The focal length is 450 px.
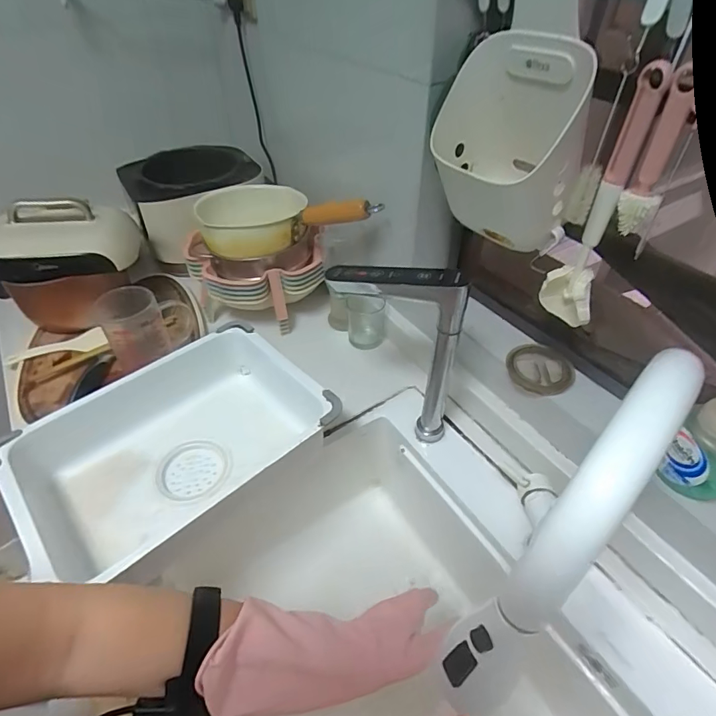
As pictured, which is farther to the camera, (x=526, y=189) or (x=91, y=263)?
(x=91, y=263)

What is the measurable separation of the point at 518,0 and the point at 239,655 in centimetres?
61.3

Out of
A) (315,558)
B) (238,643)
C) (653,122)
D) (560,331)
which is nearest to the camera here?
(238,643)

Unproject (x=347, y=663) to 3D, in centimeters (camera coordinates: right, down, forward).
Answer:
(-0.8, 24.3, 35.5)

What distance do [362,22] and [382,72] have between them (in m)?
0.16

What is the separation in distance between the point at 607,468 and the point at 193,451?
562 millimetres

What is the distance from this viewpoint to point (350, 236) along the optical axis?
2.514ft

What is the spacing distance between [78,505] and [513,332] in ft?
2.07

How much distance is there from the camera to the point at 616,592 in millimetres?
499

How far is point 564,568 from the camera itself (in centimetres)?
21.7

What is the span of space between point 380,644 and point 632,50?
515 millimetres

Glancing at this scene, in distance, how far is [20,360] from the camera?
75.4 centimetres

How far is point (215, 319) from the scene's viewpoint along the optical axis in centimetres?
85.7

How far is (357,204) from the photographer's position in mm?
655

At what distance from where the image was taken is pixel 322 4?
52.8 centimetres

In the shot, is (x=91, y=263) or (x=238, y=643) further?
(x=91, y=263)

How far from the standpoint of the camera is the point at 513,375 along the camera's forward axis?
571 mm

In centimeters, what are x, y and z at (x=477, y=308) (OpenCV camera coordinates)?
(17.5, -7.2, 65.3)

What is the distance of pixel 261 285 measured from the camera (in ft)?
2.54

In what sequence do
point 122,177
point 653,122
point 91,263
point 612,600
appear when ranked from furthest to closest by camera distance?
point 122,177
point 91,263
point 612,600
point 653,122

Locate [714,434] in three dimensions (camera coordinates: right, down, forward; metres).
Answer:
(0.328, 0.070, 0.411)

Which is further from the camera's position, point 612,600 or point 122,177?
point 122,177

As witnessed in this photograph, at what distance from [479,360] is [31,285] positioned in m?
0.69
